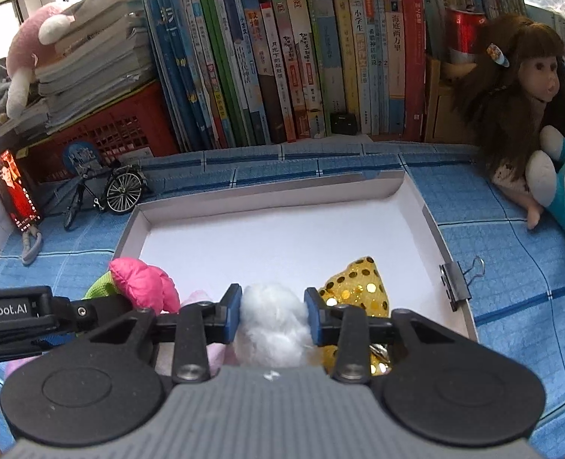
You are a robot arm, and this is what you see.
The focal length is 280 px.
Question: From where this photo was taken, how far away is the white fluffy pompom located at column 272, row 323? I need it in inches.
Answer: 4 inches or so.

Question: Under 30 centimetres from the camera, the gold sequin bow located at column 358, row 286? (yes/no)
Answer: yes

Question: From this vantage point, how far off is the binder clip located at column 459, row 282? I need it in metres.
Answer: Maybe 0.17 metres.

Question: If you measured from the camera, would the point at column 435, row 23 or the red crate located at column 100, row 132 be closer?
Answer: I'd say the point at column 435, row 23.

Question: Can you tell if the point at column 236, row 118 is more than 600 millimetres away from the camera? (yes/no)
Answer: no

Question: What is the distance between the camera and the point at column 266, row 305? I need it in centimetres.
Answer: It's roughly 12 centimetres from the lens.

